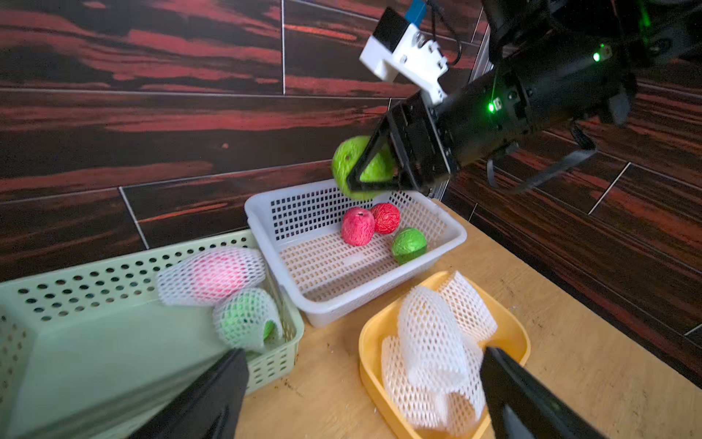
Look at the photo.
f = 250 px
Prompt: How big is the sideways gap from the hand to the netted green apple at (x=243, y=319), and which way? Answer in a sentence.
Response: For the fingers to line up with the netted green apple at (x=243, y=319), the hand should shift 0.143 m to the left.

Prompt: how far to the netted red apple at (x=212, y=275) from the fingertips
Reply in plain English.
Response: Distance from the fingertips to the netted red apple at (x=212, y=275): 0.311 m.

Prompt: Along the approach direction, how far is the netted green apple at (x=243, y=319) past the fingertips? Answer in a sentence.
Response: Measured along the approach axis, the fingertips are short of the netted green apple at (x=243, y=319) by 0.157 m.

